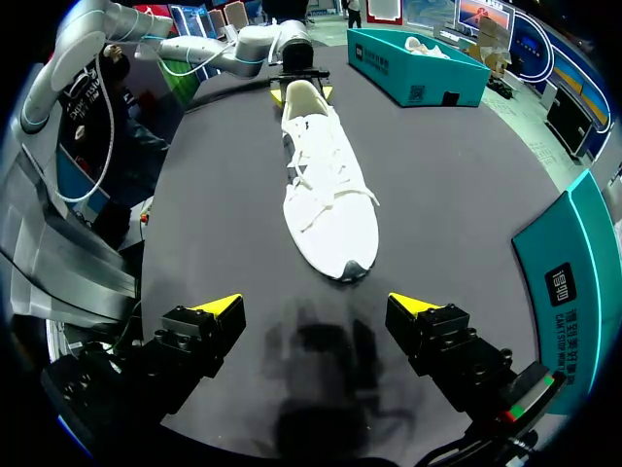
**which of the surface at x=467, y=204 and the surface at x=284, y=385 does the camera see from farther away**
the surface at x=467, y=204

**which of the surface at x=318, y=289 and the surface at x=443, y=152 does the camera see from farther away**
the surface at x=443, y=152

**How far does the camera sit from the surface at x=410, y=173 in m? No need to be exact.**
0.30 m

**Quick one: depth of the surface at x=437, y=194 in m? No need to be exact.**
0.28 m

